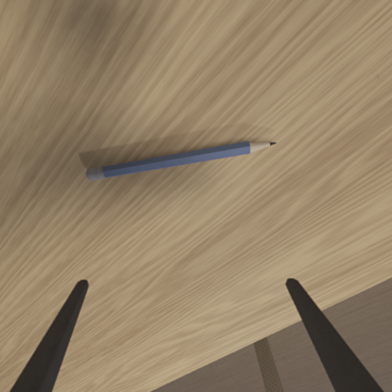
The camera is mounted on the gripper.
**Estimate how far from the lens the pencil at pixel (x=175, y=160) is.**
Looking through the camera, the pencil at pixel (x=175, y=160) is about 16.0 centimeters away.

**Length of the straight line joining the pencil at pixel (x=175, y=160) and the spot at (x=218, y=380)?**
The distance from the pencil at pixel (x=175, y=160) to the spot at (x=218, y=380) is 273.6 centimeters.

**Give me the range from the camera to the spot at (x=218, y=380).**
Measured from the camera, the spot at (x=218, y=380) is 221.3 centimeters away.

